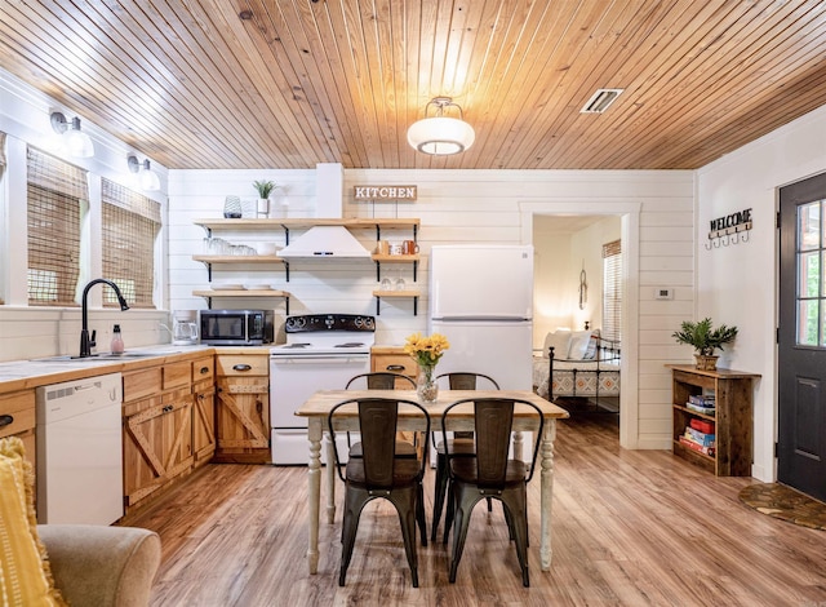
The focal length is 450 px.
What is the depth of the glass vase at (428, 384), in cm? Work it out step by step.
Edge pixels: (427, 365), (427, 402)
Physical size ~ 19.0 cm
Size in pixels = 402 - 365 = 37 px
Distance = focal length * physical size / size in pixels = 450 * 19.0 / 37 = 231.1 cm
